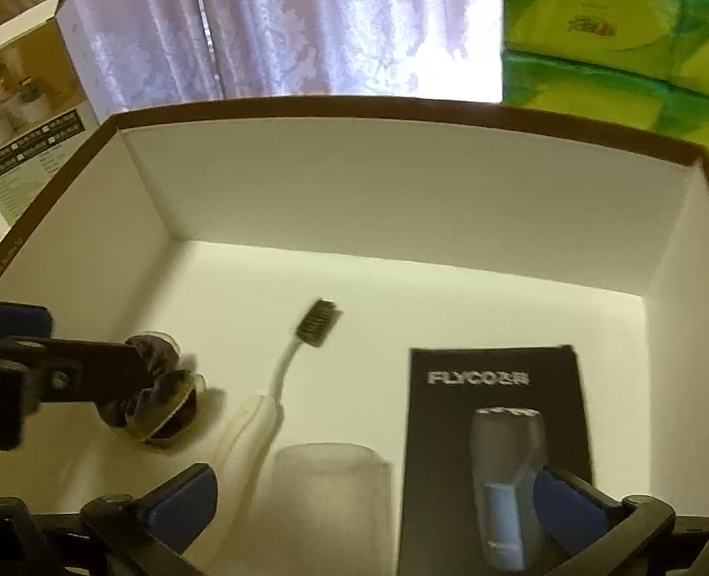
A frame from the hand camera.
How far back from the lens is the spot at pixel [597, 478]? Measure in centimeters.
21.4 centimeters
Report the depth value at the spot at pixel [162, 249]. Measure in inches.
14.0 inches
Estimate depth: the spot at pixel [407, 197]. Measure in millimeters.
278 millimeters
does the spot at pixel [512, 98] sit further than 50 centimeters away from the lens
no
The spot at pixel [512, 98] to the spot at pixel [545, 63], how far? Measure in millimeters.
43 millimeters
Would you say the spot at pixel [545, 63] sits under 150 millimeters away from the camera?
no
